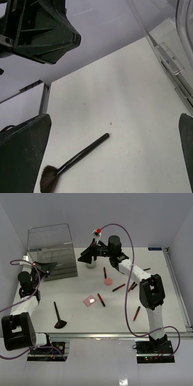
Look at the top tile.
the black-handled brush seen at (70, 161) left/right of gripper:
left
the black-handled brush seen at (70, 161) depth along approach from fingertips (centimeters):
11.4
